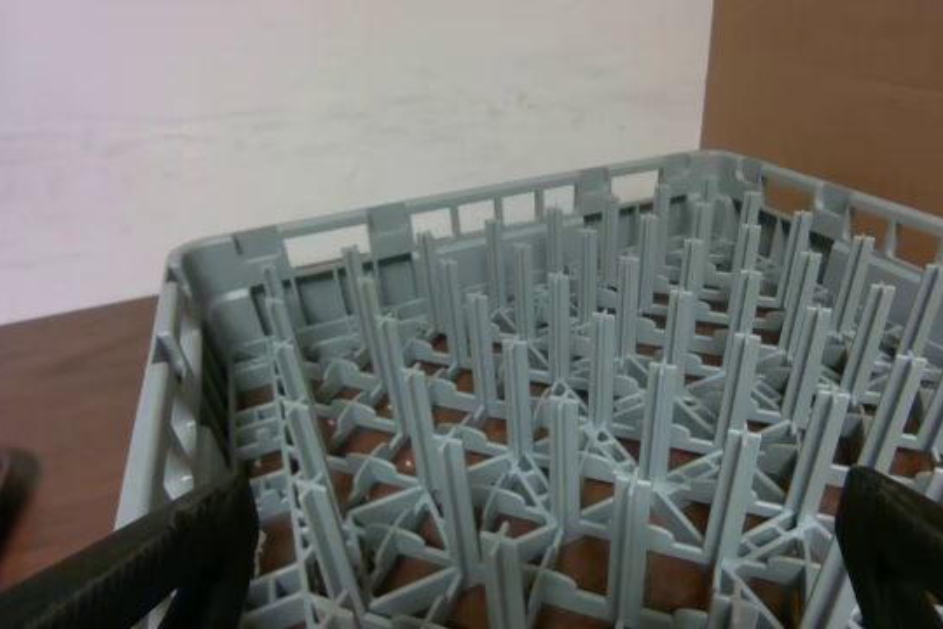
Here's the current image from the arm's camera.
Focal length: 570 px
Is the grey rack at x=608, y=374 still farther away than 93 millimeters along the line the tool tip is pointing? Answer yes or no. Yes.
left/right distance from the fingertips to the grey rack
Report lengths in millimetres. right 32
